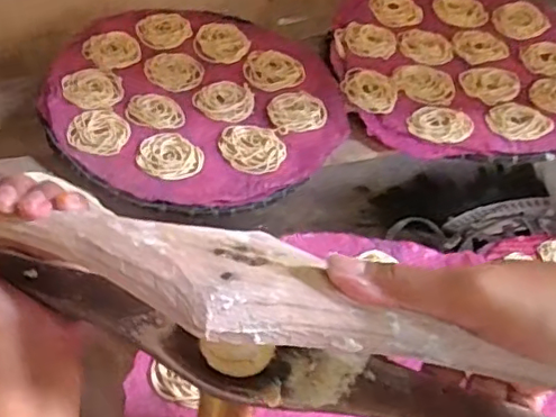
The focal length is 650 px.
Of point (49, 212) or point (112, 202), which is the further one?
point (112, 202)

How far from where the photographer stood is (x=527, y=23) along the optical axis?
97.3 centimetres

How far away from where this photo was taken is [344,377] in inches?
13.18

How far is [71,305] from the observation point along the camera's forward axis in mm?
351

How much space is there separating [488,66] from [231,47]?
13.27 inches

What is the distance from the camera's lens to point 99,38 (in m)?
0.824

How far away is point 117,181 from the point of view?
2.255 ft

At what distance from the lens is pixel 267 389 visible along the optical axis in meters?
0.321

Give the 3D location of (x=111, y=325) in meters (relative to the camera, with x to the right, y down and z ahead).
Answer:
(-0.088, 0.062, 0.337)

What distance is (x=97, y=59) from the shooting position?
31.86 inches

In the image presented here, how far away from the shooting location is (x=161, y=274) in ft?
0.996

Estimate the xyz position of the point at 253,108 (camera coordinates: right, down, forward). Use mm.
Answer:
(-32, -121, 801)

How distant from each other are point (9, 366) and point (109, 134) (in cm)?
44.5

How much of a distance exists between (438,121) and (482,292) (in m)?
0.568

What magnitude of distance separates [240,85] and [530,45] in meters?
0.415

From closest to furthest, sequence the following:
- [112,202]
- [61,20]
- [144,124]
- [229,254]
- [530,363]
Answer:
1. [530,363]
2. [229,254]
3. [112,202]
4. [144,124]
5. [61,20]

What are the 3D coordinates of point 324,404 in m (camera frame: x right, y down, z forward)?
(0.021, 0.095, 0.323)

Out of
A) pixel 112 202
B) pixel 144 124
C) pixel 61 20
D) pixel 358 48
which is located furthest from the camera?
pixel 61 20

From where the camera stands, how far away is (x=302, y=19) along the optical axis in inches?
45.14

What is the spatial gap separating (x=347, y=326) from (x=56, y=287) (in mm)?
167

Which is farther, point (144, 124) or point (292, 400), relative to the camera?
point (144, 124)

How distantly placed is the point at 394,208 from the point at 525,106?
463 millimetres

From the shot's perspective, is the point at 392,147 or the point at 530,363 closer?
the point at 530,363
